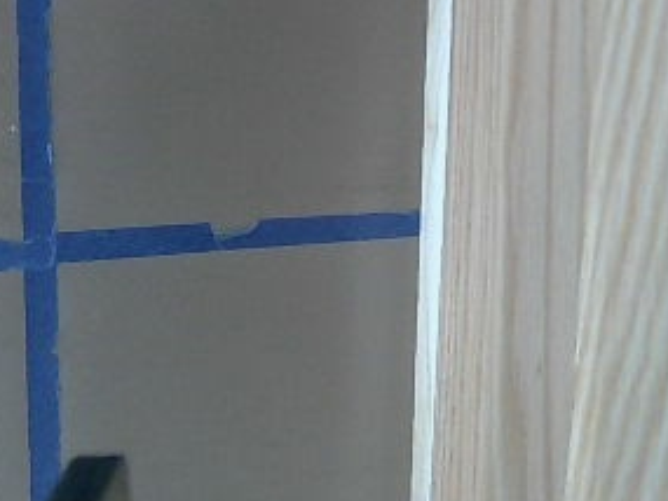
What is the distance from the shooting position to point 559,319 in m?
0.31

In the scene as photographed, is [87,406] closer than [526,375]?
No

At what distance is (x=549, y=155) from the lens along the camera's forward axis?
0.31 metres

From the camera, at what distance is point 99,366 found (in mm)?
351

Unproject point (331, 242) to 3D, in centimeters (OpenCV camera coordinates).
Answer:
(-0.1, -0.3, 37.3)

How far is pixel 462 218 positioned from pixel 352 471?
4.15 inches

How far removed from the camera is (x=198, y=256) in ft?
1.16

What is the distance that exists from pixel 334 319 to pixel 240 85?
3.48 inches

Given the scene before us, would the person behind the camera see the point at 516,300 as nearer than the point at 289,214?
Yes

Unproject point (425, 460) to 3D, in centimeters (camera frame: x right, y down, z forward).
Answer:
(3.3, 7.5, 39.3)

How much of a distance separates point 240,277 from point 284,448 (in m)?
0.07

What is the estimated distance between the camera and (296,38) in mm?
350

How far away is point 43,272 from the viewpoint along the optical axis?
336mm

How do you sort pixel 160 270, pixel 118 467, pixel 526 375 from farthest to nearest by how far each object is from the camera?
pixel 160 270 > pixel 526 375 > pixel 118 467

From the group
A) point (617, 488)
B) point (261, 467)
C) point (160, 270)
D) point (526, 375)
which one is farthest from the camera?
point (261, 467)

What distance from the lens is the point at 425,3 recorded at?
1.197ft

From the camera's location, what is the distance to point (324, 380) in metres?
0.39

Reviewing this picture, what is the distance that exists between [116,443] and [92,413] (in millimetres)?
14

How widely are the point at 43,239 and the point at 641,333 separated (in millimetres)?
201

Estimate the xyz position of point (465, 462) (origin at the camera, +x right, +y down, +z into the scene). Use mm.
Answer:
(44, 71, 367)

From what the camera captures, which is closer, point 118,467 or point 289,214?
point 118,467

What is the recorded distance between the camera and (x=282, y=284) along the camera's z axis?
36.9 centimetres

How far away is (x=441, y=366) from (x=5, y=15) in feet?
0.59
